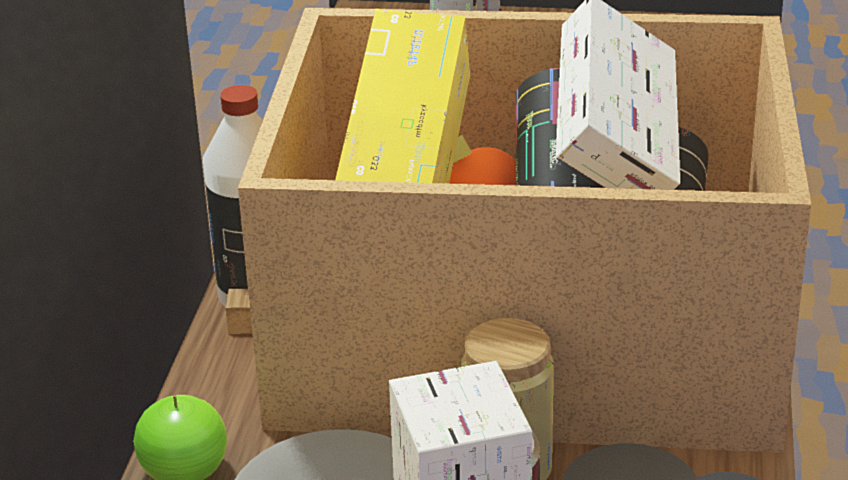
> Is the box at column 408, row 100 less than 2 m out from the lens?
yes
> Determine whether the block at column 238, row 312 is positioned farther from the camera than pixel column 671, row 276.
yes
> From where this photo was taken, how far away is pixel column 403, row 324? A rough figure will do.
The camera is 1.3 m from pixel column 403, row 324.
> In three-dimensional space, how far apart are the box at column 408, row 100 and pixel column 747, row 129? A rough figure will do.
Roughly 0.3 m in a straight line.
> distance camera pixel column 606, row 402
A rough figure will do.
Around 1.3 m.
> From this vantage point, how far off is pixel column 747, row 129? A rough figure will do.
Close to 1.5 m.
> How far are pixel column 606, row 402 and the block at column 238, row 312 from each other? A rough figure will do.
About 0.3 m.
